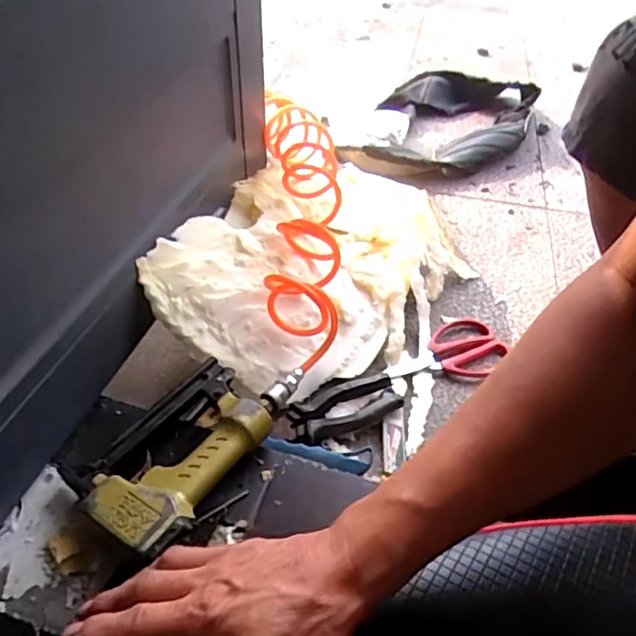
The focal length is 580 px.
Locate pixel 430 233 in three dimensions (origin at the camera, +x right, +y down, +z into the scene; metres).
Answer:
(0.160, -0.119, 0.818)

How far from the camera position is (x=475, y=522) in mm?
306

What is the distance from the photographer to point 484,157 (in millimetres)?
1120

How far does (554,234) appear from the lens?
0.961 meters

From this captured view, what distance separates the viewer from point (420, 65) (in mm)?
1687

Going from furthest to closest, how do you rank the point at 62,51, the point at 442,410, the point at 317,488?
the point at 62,51 > the point at 442,410 > the point at 317,488

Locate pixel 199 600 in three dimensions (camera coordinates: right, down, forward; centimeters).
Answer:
(-6.0, 14.3, 29.2)

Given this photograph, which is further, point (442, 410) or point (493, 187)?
point (493, 187)

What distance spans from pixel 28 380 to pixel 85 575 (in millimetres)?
163

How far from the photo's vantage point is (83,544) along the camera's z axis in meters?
0.468

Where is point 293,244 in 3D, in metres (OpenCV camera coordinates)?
(-0.030, -0.091, 0.713)

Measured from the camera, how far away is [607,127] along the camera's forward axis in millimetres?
384

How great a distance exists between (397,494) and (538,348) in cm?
10.9

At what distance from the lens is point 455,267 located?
845 mm

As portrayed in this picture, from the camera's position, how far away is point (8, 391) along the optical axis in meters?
0.457

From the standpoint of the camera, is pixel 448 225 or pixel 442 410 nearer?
pixel 442 410

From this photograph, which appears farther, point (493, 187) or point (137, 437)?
point (493, 187)

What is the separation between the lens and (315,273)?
71.5cm

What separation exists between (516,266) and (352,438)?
43.0 centimetres

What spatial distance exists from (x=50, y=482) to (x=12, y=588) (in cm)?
9.3

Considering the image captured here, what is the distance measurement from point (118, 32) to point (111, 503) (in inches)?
24.46

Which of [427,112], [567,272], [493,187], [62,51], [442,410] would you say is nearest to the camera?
[442,410]

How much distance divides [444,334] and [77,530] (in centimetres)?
48.2
